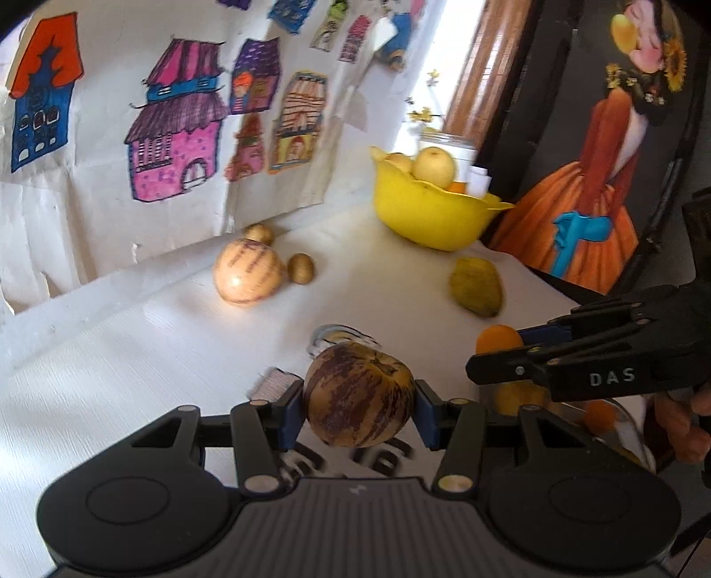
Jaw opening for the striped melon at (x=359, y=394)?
Approx. 4.5 cm.
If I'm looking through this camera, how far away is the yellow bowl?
Approx. 39.1 cm.
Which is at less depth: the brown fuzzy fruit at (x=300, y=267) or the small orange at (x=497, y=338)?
The small orange.
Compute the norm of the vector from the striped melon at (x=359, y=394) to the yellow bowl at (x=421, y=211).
Approx. 31.9 cm.
